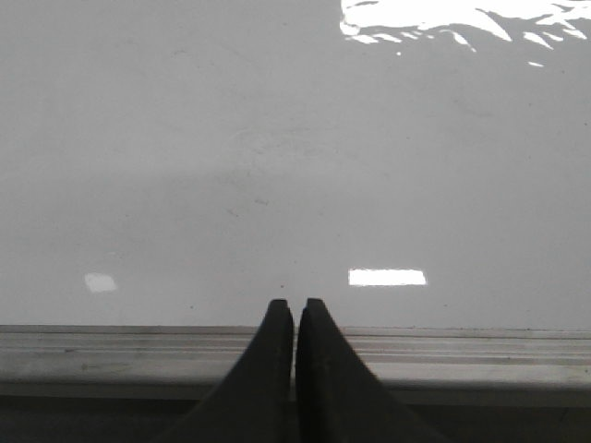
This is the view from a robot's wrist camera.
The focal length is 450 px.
How far away does point (512, 52) sit from the point where this was shot? Reply in plain English. -> The depth of point (512, 52) is 174 mm.
Distance of point (5, 73) from camera < 100 mm? Answer yes or no. -> No.
Say the depth of point (541, 303). Reply in plain English. -> Relative to the camera, point (541, 303) sits at a depth of 168 mm.
How far is point (157, 51) from me, looking through this camera? Reply in plain English. -> Along the camera's viewing axis, point (157, 51) is 184 mm out.
